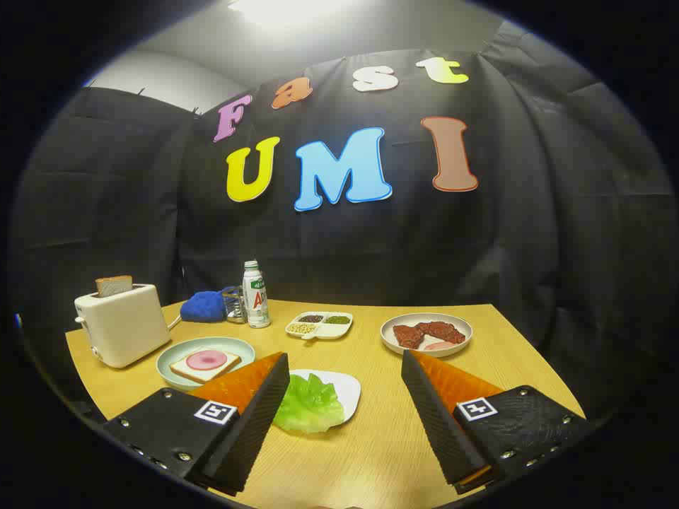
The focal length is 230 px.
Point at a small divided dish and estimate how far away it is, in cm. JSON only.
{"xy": [319, 326], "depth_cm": 56.0}
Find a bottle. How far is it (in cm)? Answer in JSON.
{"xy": [254, 295], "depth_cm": 57.3}
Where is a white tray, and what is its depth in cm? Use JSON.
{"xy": [345, 390], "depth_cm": 30.3}
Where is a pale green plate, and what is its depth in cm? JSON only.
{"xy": [170, 355], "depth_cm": 31.1}
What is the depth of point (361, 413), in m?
0.251
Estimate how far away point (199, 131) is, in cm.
100.5
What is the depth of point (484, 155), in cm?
56.9
